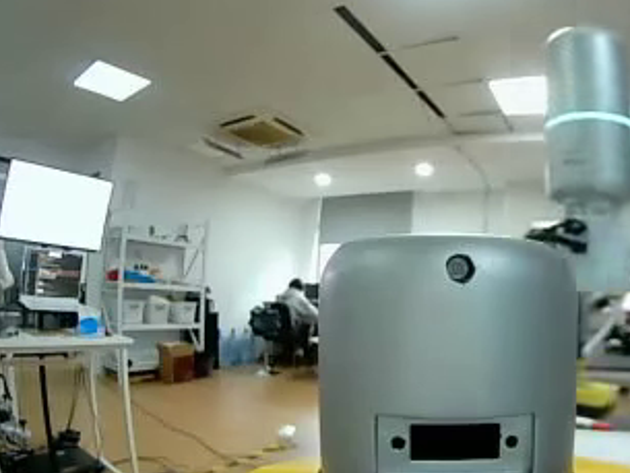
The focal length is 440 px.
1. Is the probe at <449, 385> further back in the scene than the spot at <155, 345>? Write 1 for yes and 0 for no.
0
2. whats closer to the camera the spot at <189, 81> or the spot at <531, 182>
the spot at <189, 81>
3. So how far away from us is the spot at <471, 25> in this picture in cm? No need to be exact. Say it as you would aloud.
two hundred thirty-six centimetres
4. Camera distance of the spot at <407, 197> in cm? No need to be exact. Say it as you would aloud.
five hundred fifty-two centimetres
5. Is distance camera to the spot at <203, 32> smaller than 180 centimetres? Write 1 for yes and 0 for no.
0
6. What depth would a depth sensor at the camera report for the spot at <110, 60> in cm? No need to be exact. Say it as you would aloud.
three hundred seven centimetres
